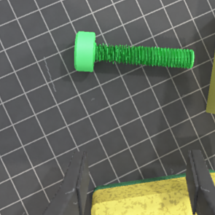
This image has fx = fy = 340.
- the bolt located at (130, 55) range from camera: 163 millimeters
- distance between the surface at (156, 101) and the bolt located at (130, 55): 30 millimeters
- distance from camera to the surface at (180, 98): 177 millimeters
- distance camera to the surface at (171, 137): 178 millimeters
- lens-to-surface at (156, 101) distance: 177 millimeters
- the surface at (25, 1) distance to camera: 174 millimeters
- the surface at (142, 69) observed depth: 176 millimeters
